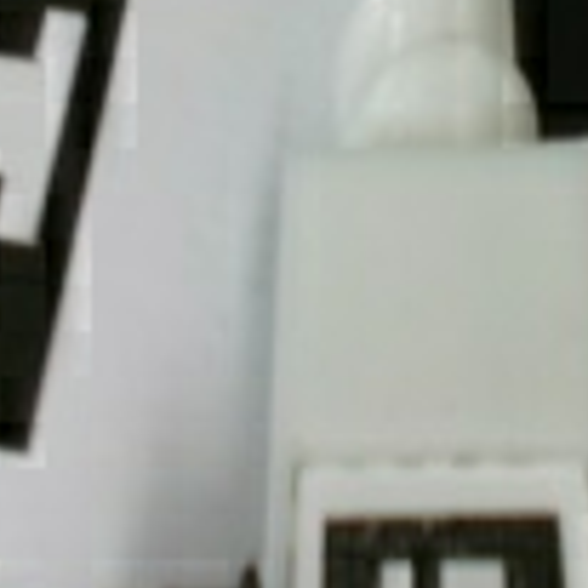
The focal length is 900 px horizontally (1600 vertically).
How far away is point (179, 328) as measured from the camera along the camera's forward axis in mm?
122

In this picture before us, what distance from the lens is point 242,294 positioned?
0.403 ft

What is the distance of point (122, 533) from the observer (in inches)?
4.48

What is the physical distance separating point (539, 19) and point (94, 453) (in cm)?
7.3

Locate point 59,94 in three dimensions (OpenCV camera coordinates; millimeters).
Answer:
(-34, -17, 136)

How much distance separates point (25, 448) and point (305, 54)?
0.050 meters

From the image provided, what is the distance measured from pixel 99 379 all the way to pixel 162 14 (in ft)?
0.118

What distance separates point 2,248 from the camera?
0.422ft

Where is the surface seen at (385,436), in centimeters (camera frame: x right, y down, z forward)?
(0.8, 0.7, 7.6)

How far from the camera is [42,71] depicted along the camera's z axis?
5.43 inches

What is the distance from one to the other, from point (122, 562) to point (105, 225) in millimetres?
29

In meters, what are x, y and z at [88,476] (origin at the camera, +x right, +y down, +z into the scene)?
(-0.025, 0.013, 0.117)

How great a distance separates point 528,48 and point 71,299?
0.225 feet

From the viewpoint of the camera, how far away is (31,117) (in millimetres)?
135

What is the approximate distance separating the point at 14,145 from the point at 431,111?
70 mm

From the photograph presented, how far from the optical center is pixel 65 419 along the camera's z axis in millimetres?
119

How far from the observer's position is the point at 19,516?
116mm

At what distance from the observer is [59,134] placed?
13.4 cm
